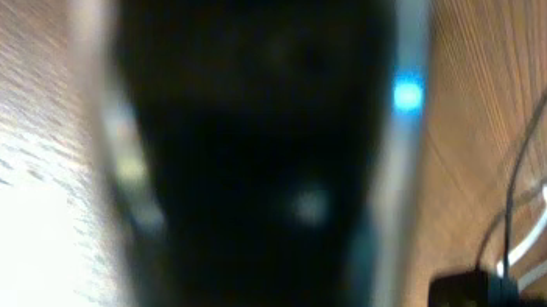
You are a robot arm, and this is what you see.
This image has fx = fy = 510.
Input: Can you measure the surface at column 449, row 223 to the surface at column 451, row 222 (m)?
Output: 0.002 m.
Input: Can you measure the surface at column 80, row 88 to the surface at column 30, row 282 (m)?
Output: 0.074 m.
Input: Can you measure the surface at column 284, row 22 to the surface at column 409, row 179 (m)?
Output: 0.166 m.
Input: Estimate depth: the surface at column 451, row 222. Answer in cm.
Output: 40.0 cm.
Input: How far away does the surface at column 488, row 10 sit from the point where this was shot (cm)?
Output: 25.7 cm.
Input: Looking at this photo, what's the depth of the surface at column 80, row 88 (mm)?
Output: 150 mm.
